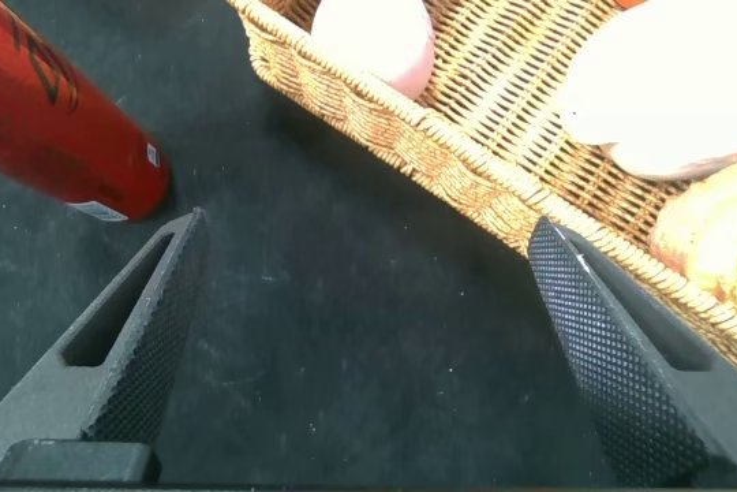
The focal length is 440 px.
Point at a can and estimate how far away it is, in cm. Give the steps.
Pixel: (32, 116)
Endpoints: (0, 172), (54, 51)
Size in the image = sqrt((54 - 0)^2 + (172 - 51)^2) = 133 px
Actual size: about 5.1 cm
Distance = focal length * actual size / size in the image = 440 * 5.1 / 133 = 16.9 cm
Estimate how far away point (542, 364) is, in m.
0.224
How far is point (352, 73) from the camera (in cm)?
19.3
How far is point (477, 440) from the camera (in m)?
0.219
